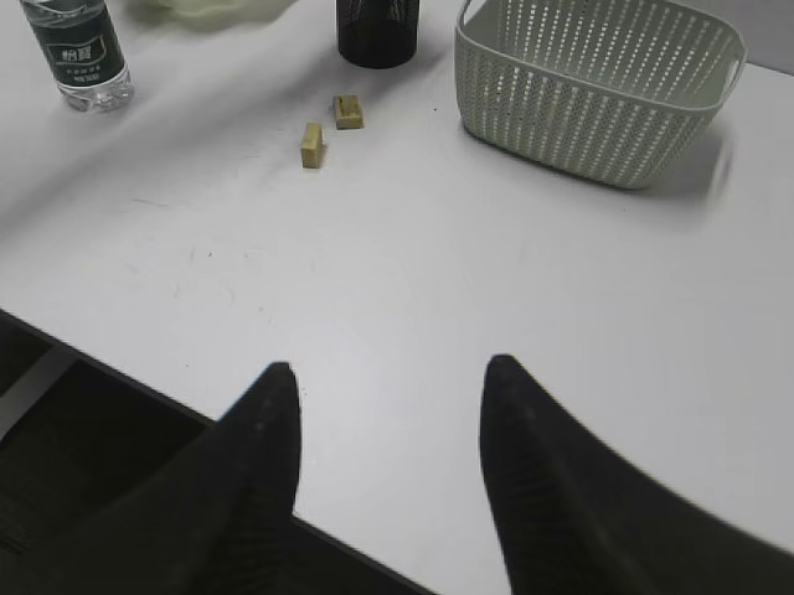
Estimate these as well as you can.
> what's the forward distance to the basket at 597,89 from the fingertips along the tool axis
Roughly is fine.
33 cm.
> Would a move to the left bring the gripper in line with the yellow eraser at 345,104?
Yes.
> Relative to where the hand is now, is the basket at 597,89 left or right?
Should be right.
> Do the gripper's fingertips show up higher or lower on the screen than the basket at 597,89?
In the shot, the gripper's fingertips appear lower than the basket at 597,89.
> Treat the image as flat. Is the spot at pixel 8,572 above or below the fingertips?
In the image, the spot at pixel 8,572 is below the fingertips.
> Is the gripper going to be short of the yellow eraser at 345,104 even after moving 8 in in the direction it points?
Yes.
